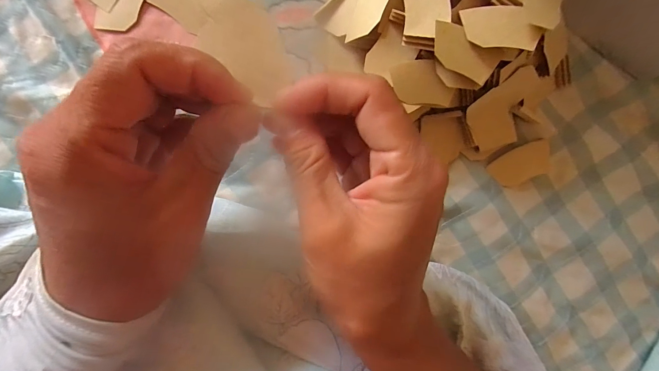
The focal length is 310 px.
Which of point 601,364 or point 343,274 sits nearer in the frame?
point 343,274

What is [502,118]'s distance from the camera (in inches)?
8.79

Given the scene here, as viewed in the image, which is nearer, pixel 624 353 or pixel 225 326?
pixel 225 326

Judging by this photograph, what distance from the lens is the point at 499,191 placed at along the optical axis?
23.8 cm

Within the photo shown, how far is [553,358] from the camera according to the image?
0.251m

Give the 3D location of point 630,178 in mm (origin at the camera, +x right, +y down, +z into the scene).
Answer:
(236, -6, 244)

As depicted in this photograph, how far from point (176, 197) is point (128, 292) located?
0.130 ft

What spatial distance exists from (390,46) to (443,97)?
0.046 metres

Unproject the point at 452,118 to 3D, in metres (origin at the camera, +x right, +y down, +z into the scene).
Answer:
(0.088, -0.048, 0.223)

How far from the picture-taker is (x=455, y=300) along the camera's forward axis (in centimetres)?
22.2

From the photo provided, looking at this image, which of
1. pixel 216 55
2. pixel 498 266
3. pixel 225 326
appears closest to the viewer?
pixel 225 326

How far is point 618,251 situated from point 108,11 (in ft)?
1.345

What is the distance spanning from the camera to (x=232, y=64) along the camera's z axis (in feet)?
0.655

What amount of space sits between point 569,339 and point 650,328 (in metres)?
0.076

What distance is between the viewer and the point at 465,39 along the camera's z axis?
17.9 centimetres

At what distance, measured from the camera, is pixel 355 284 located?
0.125 metres

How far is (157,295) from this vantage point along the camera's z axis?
0.417 ft

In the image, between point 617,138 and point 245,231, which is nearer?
point 245,231

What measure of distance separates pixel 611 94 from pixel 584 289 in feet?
0.504

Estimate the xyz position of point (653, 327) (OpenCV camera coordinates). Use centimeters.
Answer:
(27.3, 12.0, 26.2)

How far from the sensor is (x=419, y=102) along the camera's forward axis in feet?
0.654

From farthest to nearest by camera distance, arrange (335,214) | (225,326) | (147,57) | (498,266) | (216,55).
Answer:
(498,266), (216,55), (225,326), (335,214), (147,57)

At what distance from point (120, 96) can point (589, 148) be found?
1.004ft
